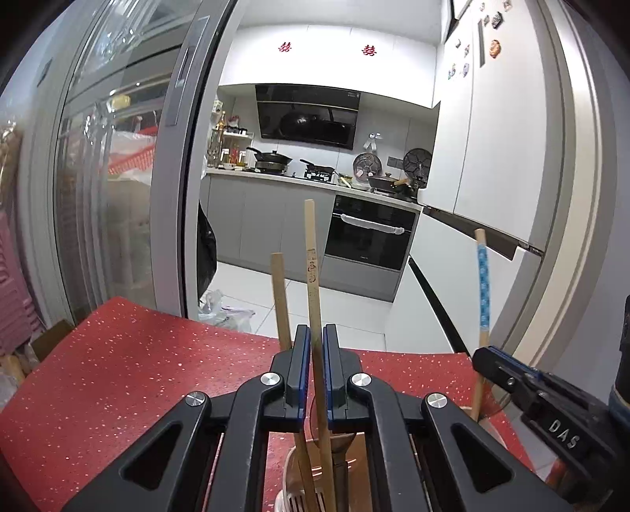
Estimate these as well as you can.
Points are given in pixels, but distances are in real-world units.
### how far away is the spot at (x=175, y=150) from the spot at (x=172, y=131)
3.5 cm

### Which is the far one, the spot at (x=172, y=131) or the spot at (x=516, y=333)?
the spot at (x=516, y=333)

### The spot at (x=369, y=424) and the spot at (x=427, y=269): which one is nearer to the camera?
the spot at (x=369, y=424)

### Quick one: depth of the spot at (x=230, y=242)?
191.0 cm

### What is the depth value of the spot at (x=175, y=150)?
29.6 cm

